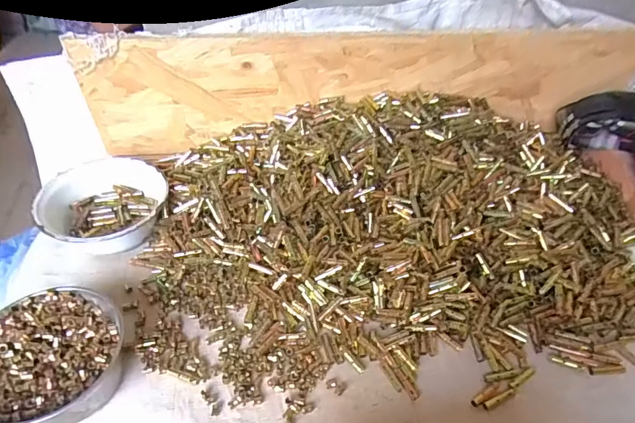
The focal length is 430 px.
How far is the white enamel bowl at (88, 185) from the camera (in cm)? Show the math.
Opposite edges: (33, 202), (165, 202)
Physical size ~ 19.6 cm
Size in the image = 165 - 33 = 132 px
Depth = focal length * physical size / size in the image = 430 * 19.6 / 132 = 63.8 cm
